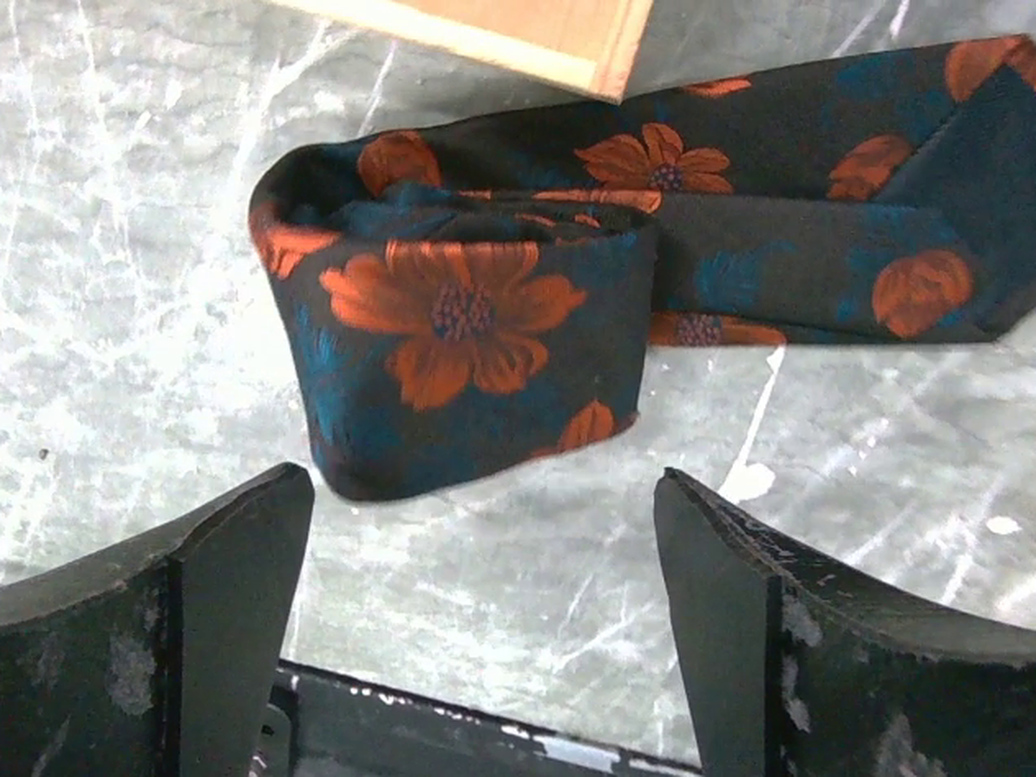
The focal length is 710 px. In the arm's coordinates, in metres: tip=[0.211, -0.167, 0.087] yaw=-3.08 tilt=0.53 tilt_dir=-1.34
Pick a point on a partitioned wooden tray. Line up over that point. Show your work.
Partitioned wooden tray: at (564, 41)
Going straight down, the gripper lands at: (489, 447)
Error right in the image ≈ 0.014 m
Error up in the image ≈ 0.086 m
Image right, in the arm's axes = (cos(yaw), sin(yaw)) = (cos(-3.08), sin(-3.08)) = (-0.998, -0.062)
Image up, in the arm's axes = (-sin(yaw), cos(yaw)) = (0.062, -0.998)
Move = error right × image right + error up × image up = 0.014 × (-0.998, -0.062) + 0.086 × (0.062, -0.998) = (-0.009, -0.087) m
Target = tip + move = (0.211, -0.167) + (-0.009, -0.087) = (0.202, -0.254) m
Distance to move = √((-0.009)² + (-0.087)²) = 0.087 m
Lined up to begin with (within 0.02 m)? 0.087 ≥ 0.02, so no
